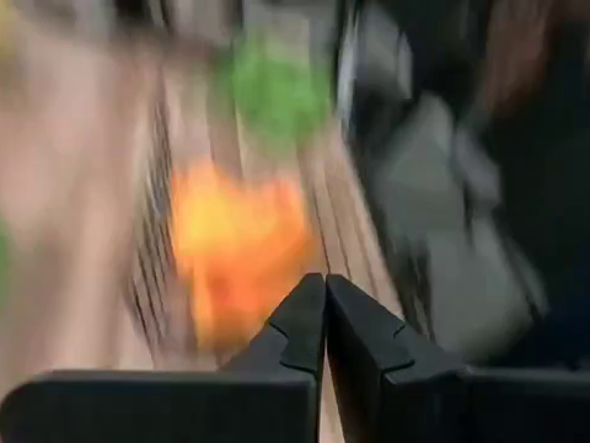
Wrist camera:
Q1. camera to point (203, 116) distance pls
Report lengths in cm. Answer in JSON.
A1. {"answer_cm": 60.7}

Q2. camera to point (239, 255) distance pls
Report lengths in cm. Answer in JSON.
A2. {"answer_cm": 42.7}

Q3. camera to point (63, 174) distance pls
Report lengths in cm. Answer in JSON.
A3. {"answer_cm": 45.2}

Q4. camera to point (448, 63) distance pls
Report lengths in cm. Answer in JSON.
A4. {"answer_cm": 78.8}

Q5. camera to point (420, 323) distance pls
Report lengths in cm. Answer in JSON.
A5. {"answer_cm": 48.6}

